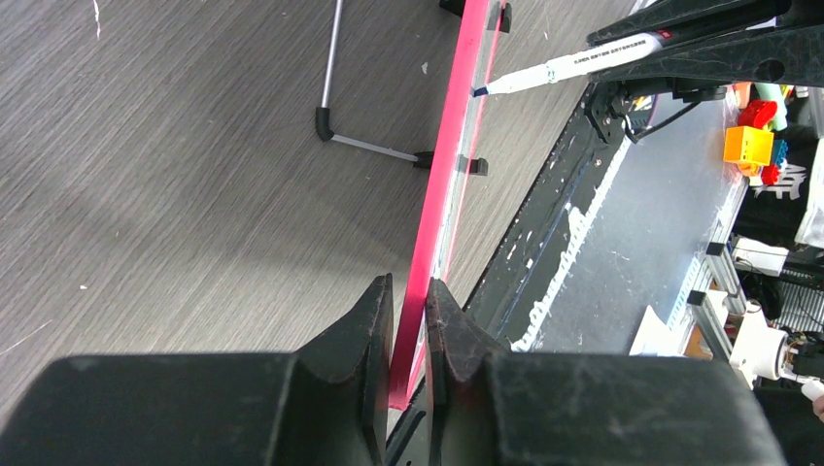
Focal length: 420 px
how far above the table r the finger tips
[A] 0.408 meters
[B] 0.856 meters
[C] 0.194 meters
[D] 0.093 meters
[C] 0.194 meters
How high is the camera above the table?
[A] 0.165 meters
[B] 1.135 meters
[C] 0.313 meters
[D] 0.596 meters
[C] 0.313 meters
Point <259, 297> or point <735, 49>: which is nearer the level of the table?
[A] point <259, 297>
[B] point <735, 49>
[A] point <259, 297>
